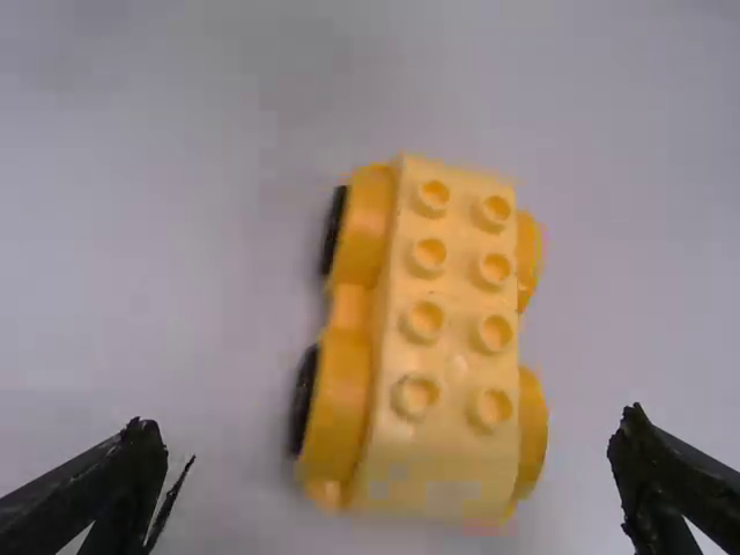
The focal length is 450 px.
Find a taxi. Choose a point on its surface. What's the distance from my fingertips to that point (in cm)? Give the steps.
Where the fingertips would meet: at (382, 445), depth ≈ 9.5 cm
Taxi: at (445, 335), depth ≈ 9.8 cm
Ahead = object depth - fingertip depth = 9.8 - 9.5 = 0.3 cm
Right of the fingertips ≈ 1.4 cm
Down from the fingertips ≈ -2.3 cm
Straight-line distance = sqrt(ahead^2 + right^2 + down^2) = sqrt(0.3^2 + 1.4^2 + (-2.3)^2) = 2.7 cm
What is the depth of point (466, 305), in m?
0.10
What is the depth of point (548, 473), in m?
0.13
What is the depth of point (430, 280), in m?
0.10
